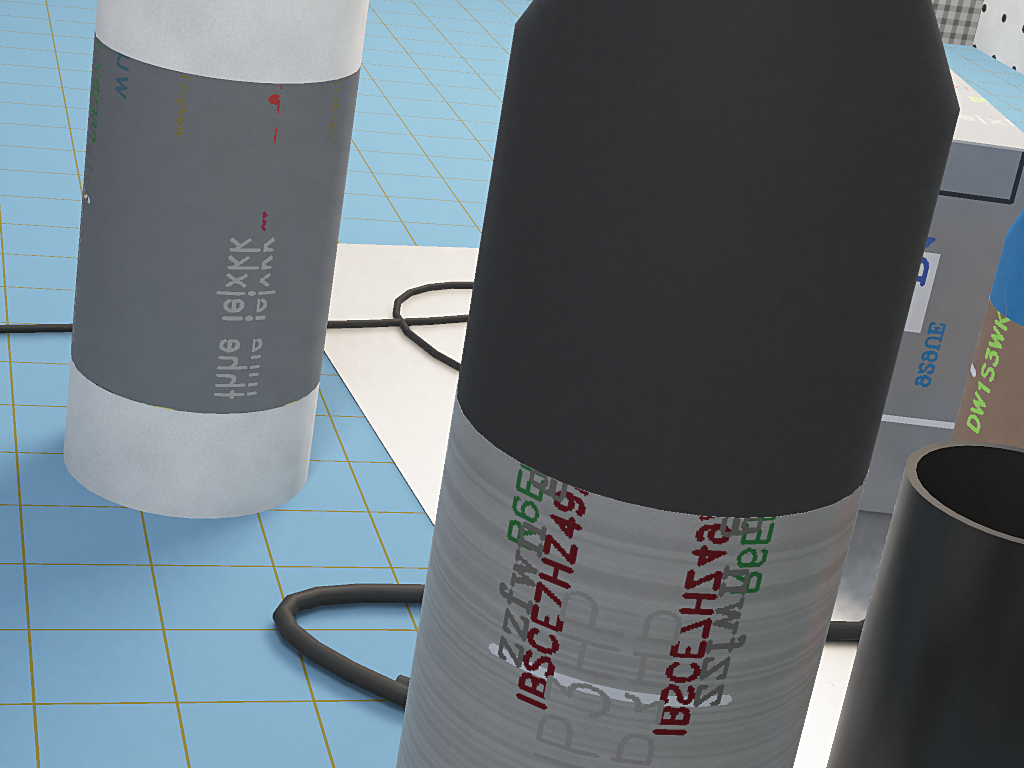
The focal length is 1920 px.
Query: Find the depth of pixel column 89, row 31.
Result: 49.2 inches.
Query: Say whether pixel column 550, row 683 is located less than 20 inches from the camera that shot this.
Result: Yes.
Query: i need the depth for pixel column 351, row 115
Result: 25.3 inches.
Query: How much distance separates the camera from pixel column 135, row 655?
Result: 22.7 inches.
